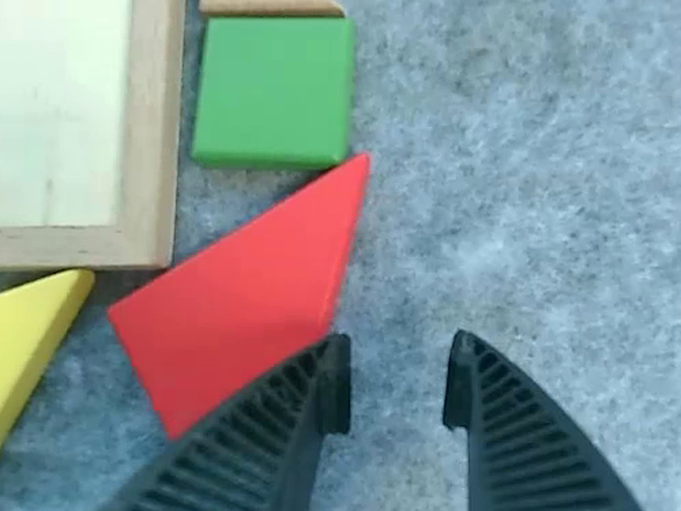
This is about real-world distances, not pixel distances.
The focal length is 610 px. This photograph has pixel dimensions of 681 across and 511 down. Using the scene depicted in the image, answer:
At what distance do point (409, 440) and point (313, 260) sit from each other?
45 millimetres

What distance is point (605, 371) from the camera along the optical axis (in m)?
0.13

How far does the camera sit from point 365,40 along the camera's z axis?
5.93 inches

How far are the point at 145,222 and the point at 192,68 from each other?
0.04 meters

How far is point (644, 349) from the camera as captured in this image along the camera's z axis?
132 millimetres

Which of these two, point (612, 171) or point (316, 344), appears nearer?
point (316, 344)

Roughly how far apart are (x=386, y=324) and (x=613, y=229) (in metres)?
0.06

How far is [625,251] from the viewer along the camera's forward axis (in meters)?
0.14

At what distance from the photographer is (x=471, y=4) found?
0.15 m

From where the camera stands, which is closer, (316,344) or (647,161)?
(316,344)

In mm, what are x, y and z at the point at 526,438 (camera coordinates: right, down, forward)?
(29, 28, 94)

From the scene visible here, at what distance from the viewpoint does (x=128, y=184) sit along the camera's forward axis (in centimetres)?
14.4

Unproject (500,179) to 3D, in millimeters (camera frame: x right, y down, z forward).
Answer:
(38, -18, 142)

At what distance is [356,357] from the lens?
14.1cm

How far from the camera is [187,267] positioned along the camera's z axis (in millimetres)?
139

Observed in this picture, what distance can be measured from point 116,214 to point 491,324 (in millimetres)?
91

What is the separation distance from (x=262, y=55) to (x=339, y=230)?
4.6 cm

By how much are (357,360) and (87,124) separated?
0.285ft

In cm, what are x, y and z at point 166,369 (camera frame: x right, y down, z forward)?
(-3.7, 2.4, 13.5)

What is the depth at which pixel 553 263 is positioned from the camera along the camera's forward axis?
0.14 meters
